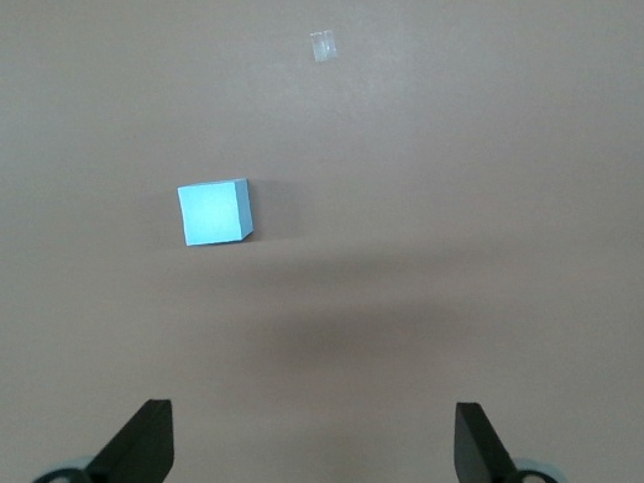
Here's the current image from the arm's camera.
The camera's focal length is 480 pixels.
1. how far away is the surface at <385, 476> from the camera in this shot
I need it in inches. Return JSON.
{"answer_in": 24.2}
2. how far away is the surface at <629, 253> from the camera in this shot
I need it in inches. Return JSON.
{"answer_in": 21.0}
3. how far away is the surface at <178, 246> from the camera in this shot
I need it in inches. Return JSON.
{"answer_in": 22.3}
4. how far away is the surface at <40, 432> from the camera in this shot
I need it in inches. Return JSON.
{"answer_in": 24.9}
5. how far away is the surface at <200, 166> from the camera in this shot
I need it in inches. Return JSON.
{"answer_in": 21.4}
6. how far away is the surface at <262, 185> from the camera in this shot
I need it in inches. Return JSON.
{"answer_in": 21.4}
